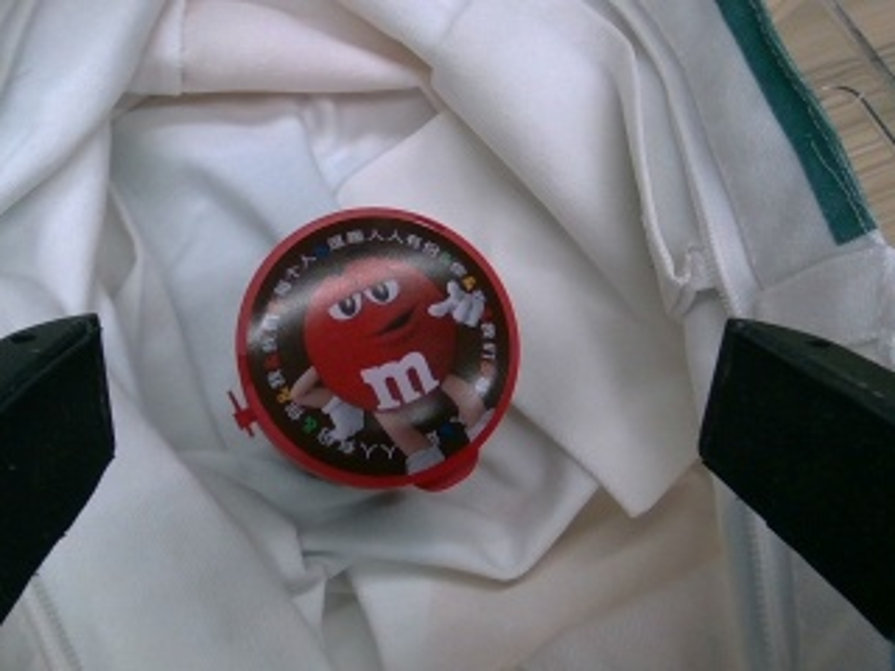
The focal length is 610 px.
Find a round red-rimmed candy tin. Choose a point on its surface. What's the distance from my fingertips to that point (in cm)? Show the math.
Where the fingertips would meet: pixel (418, 346), depth: about 11.2 cm
Round red-rimmed candy tin: pixel (378, 348), depth: about 13.4 cm
Forward = object depth - fingertip depth = 13.4 - 11.2 = 2.2 cm
Right of the fingertips: about -0.7 cm
Down from the fingertips: about 0.1 cm
Total distance = sqrt(forward^2 + right^2 + down^2) = sqrt(2.2^2 + (-0.7)^2 + 0.1^2) = 2.3 cm
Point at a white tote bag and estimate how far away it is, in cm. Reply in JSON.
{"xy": [85, 149], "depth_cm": 17.9}
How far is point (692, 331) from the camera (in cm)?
16.7
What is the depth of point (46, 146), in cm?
16.9
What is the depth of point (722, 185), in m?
0.163
